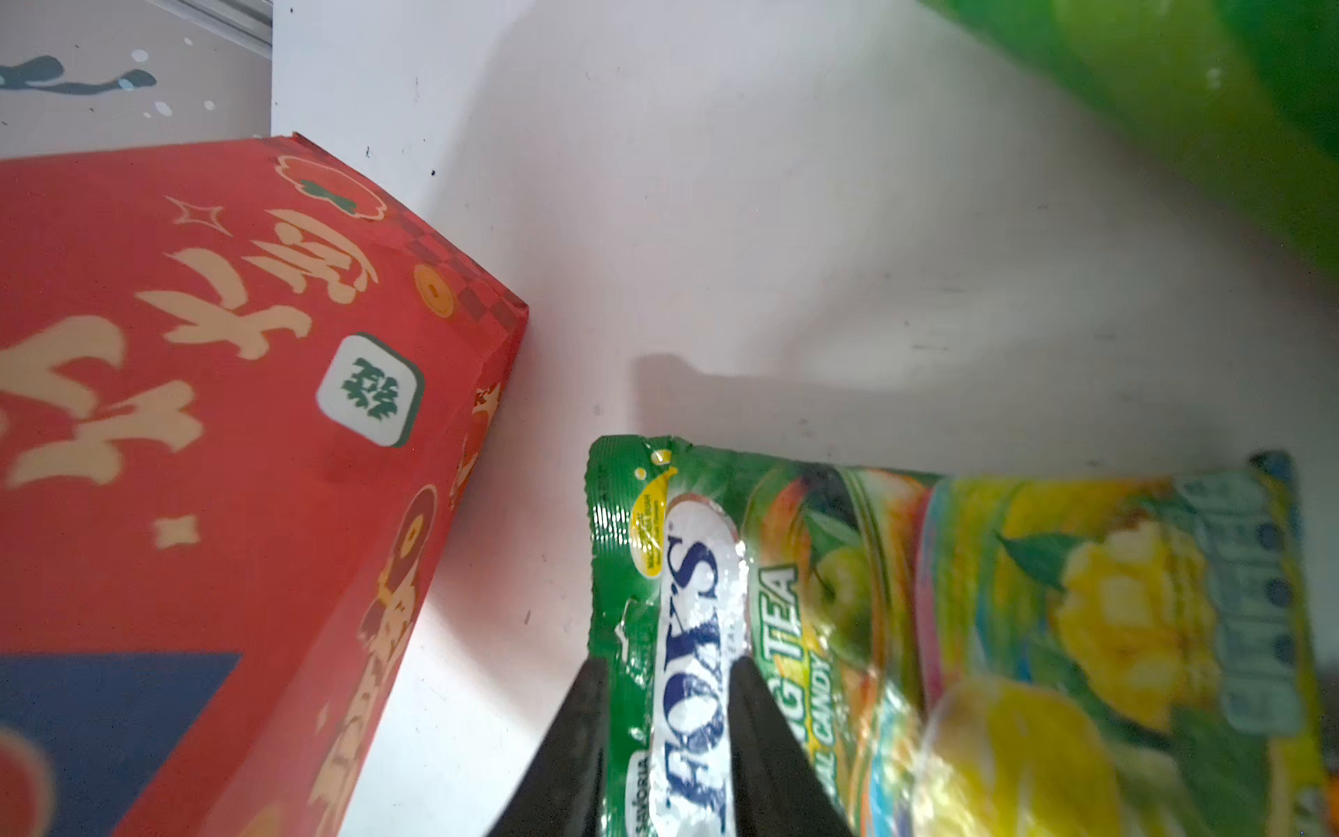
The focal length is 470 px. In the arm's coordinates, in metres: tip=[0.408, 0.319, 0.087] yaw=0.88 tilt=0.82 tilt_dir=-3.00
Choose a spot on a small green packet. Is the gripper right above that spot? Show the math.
Small green packet: pixel (755, 553)
Going straight down, the gripper lands at: (749, 621)
Offset right in the picture ≈ 0.002 m
Offset up in the picture ≈ 0.017 m
Picture right, in the arm's axes = (cos(yaw), sin(yaw)) = (cos(0.88), sin(0.88)) = (0.637, 0.771)
Picture up, in the arm's axes = (-sin(yaw), cos(yaw)) = (-0.771, 0.637)
Move = offset right * picture right + offset up * picture up = 0.002 * (0.637, 0.771) + 0.017 * (-0.771, 0.637) = (-0.012, 0.012) m
Goal = tip + move = (0.408, 0.319) + (-0.012, 0.012) = (0.396, 0.331) m
Length of the move = sqrt((-0.012)^2 + 0.012^2) = 0.017 m
Lined up (within 0.02 m)? 0.017 < 0.02, so yes
